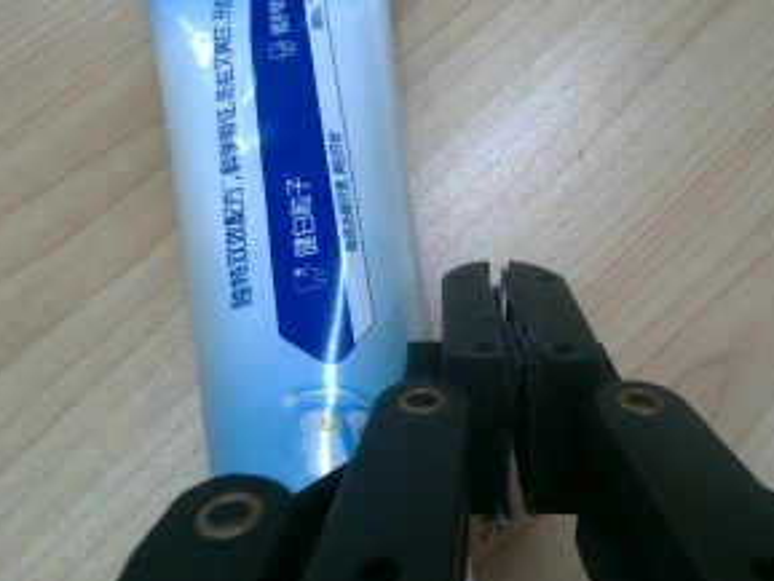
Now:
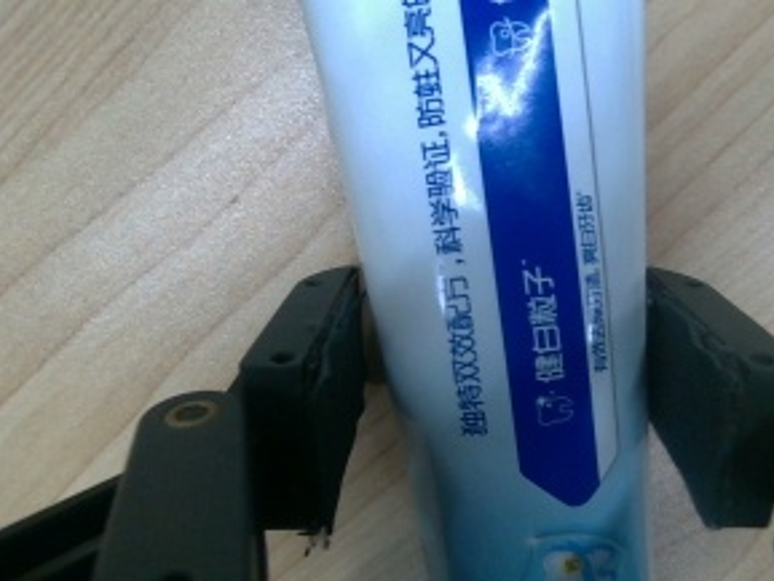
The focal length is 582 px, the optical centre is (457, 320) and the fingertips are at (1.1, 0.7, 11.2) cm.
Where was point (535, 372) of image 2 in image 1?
[294, 250]
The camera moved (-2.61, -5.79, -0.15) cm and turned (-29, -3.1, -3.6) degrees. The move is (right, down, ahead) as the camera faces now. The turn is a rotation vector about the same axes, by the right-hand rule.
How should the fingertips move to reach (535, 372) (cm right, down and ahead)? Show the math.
Match in image 1: (294, 250)
Lens distortion: small
Corrected for the turn = (294, 250) rotated by (29, 3.1, 3.6) degrees = (312, -109)
Disparity in y = -109 - 372 = -481 px
Pixels from centre = -109 - 320 = -429 px
Depth = (focal length · move down - pixels from centre · move ahead) / disparity = (582 · (-5.79) - (-429) · (-0.15)) / (-481) = (-3369.78 - 64.35) / (-481) = -3434.13 / (-481) = 7.1 cm
Right of the camera = (x - centre x) · depth / focal length = (535 - 457) · 7.1 / 582 = 1.0 cm
Down from the camera = (y - centre y) · depth / focal length = (372 - 320) · 7.1 / 582 = 0.6 cm
From the fingertips = (right, down, depth) - fingertips = (1.0, 0.6, 7.1) - (1.1, 0.7, 11.2) = (-0.1, -0.1, -4.1) cm
Would the fingertips close on that exact spot? maybe
